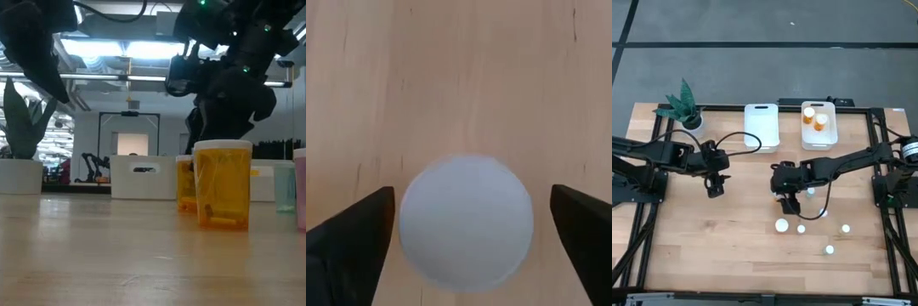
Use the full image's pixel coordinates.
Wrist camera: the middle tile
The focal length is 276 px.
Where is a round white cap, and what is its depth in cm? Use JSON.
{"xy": [466, 222], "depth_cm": 8.5}
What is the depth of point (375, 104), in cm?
15.9
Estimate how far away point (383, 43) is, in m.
0.164
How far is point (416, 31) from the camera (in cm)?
16.6
